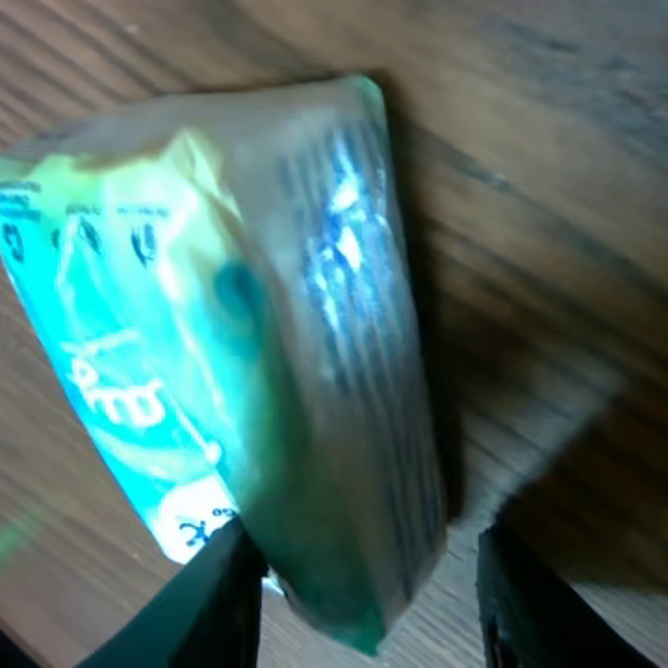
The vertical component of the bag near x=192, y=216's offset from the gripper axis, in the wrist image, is 2.3 inches up.
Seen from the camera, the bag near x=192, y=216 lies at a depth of 2.2 inches.
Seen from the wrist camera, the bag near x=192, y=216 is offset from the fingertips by 0.7 inches to the left.
